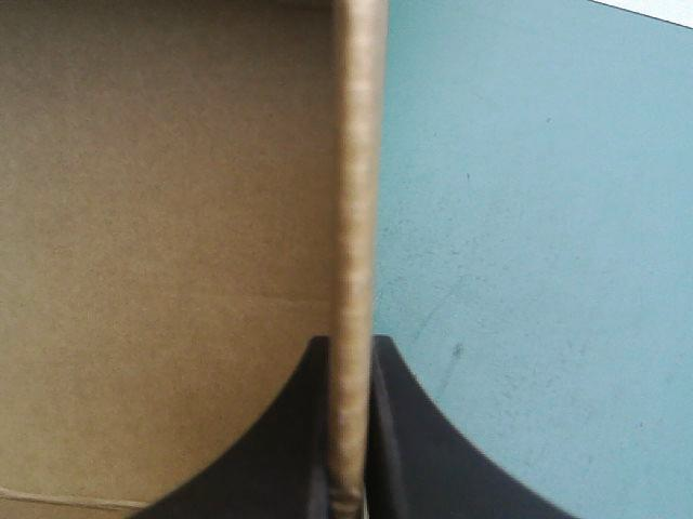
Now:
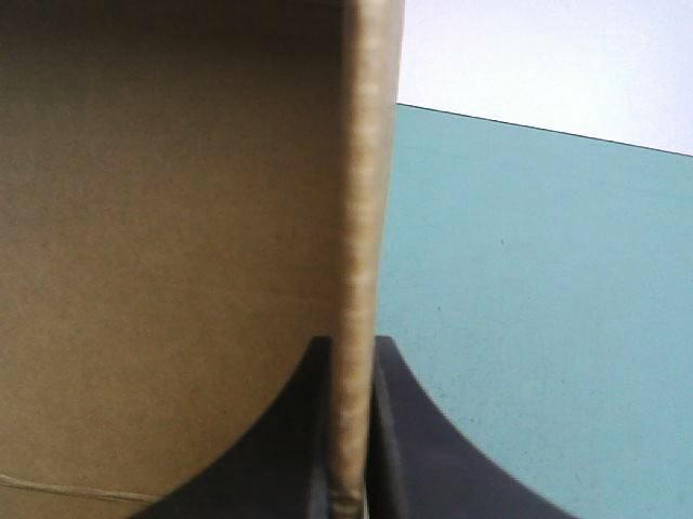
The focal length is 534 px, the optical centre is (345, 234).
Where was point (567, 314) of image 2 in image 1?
[587, 192]
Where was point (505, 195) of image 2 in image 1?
[550, 69]
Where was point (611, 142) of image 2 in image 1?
[680, 24]
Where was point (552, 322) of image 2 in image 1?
[569, 198]
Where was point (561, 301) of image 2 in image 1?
[583, 179]
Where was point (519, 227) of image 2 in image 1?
[557, 103]
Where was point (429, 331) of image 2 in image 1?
[442, 192]
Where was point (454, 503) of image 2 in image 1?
on the gripper
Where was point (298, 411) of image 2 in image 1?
on the gripper
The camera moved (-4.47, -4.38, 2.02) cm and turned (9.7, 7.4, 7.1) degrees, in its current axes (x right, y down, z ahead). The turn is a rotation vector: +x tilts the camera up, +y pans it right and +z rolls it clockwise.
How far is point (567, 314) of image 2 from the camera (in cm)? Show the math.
Same point in image 1: (587, 192)
Lens distortion: small
With the camera's turn undone = (587, 192) rotated by (-9.7, -7.4, -7.1) degrees = (506, 258)
Shift in x = 506 - 567 = -61 px
Pixels from centre = 506 - 345 = 161 px
Depth = (focal length · move right - pixels from centre · move ahead) / shift = (534 · (-4.47) - 161 · 2.02) / (-61) = (-2386.98 - 325.22) / (-61) = -2712.2 / (-61) = 44.5 cm
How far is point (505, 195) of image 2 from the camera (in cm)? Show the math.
Same point in image 1: (550, 69)
Lens distortion: small
With the camera's turn undone = (550, 69) rotated by (-9.7, -7.4, -7.1) degrees = (453, 150)
Shift in x = 453 - 505 = -52 px
Pixels from centre = 453 - 345 = 108 px
Depth = (focal length · move right - pixels from centre · move ahead) / shift = (534 · (-4.47) - 108 · 2.02) / (-52) = (-2386.98 - 218.16) / (-52) = -2605.14 / (-52) = 50.1 cm
